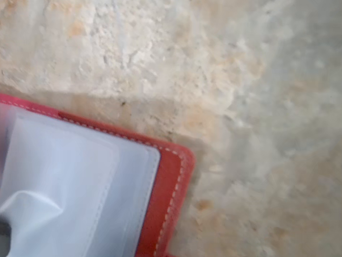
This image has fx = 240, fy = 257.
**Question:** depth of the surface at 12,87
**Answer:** 4.1 inches

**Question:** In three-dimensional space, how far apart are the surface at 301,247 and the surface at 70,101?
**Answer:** 4.0 inches

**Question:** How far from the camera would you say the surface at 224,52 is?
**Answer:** 3.9 inches

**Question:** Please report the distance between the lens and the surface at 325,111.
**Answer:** 3.9 inches

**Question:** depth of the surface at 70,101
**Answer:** 4.0 inches

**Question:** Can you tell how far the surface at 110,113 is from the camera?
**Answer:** 4.0 inches

